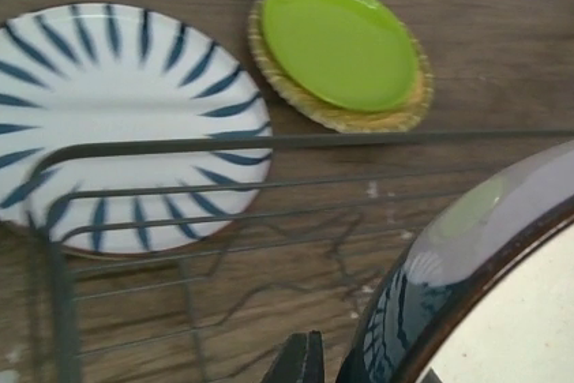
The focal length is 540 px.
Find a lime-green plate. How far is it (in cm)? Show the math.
Pixel: (338, 42)
Opposite edges: (263, 1), (413, 85)
Span in the image = sqrt((413 - 263)**2 + (85 - 1)**2) = 172 px
Physical span ~ 15.1 cm
Distance from the camera = focal length * physical span / span in the image = 540 * 15.1 / 172 = 47.4 cm
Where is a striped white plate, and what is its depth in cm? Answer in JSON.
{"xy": [60, 77], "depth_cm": 36.2}
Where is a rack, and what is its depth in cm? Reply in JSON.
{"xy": [154, 345], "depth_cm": 31.0}
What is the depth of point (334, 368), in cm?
34.8
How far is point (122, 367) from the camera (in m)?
0.297
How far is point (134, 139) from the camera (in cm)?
36.5
